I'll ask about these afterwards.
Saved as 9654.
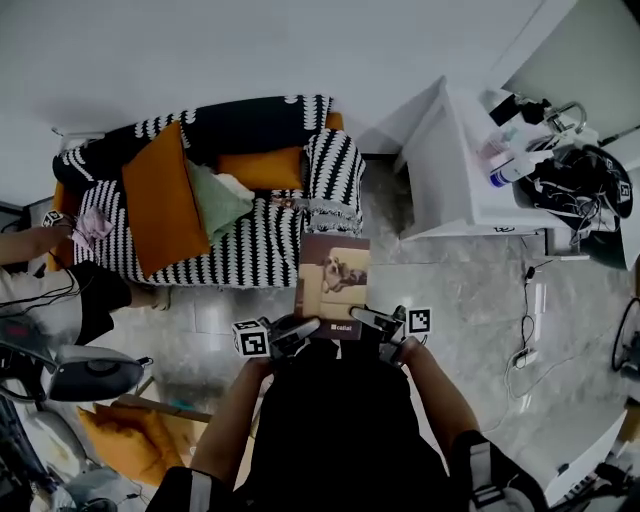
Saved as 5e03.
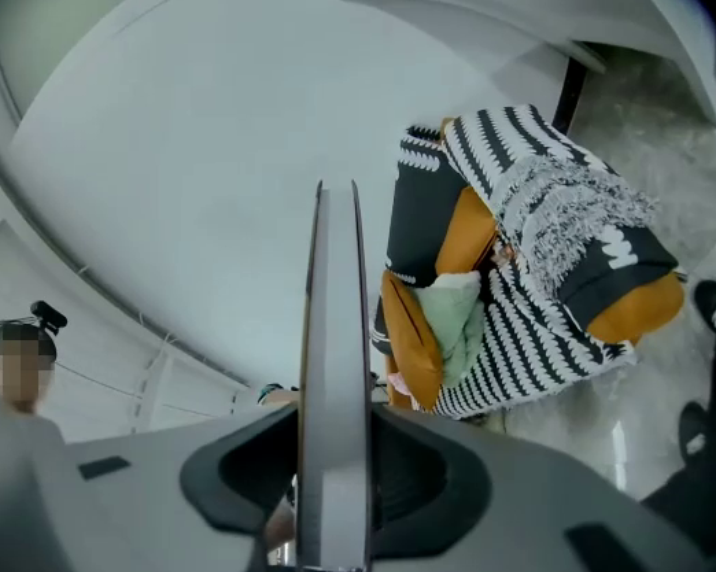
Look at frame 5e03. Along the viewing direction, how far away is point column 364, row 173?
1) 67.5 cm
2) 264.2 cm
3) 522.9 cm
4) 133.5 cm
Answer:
1
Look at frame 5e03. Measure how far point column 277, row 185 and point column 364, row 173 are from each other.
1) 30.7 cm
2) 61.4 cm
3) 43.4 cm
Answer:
1
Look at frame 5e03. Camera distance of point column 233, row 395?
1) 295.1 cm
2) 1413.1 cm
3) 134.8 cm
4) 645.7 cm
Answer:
1
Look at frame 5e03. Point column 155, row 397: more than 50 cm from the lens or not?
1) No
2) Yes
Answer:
2
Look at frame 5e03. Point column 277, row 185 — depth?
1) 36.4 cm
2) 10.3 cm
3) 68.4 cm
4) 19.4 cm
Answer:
3
